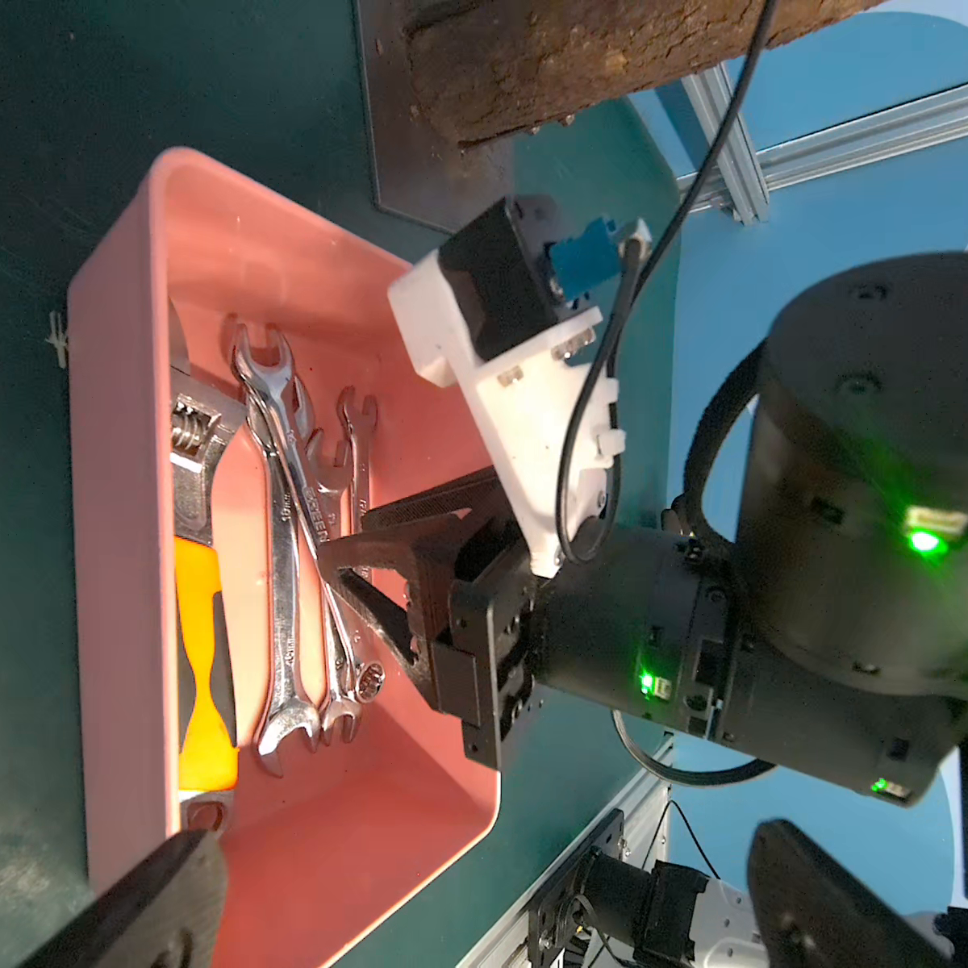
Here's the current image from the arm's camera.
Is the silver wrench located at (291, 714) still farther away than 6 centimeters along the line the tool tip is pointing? yep
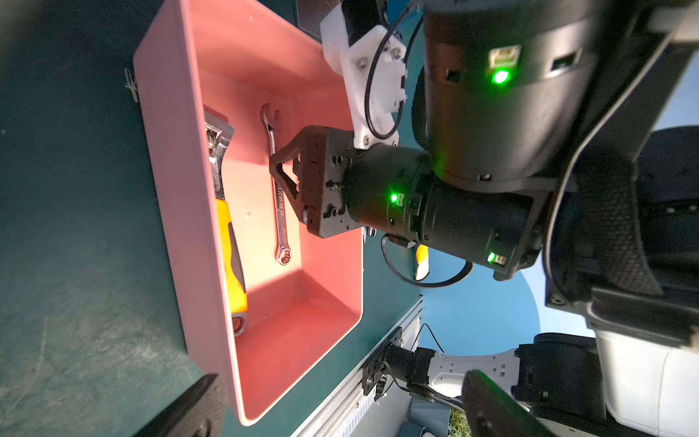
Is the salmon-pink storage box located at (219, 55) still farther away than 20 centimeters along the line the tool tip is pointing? nope
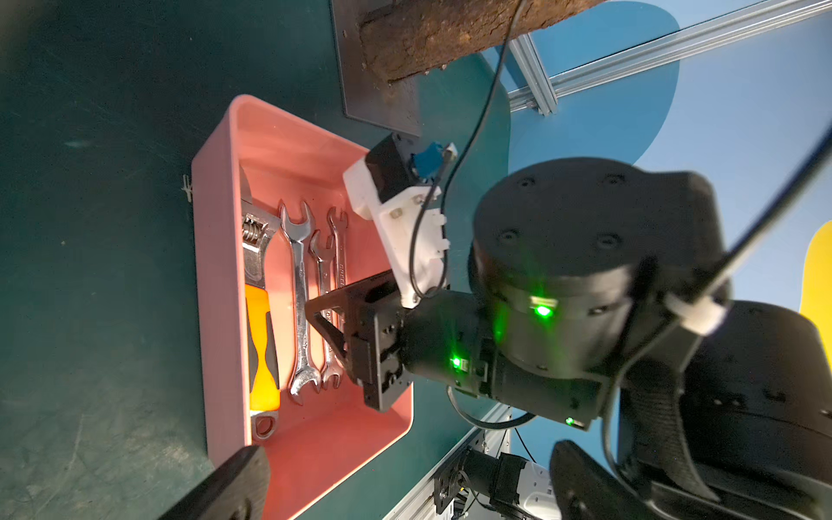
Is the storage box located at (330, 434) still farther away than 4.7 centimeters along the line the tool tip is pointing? yep
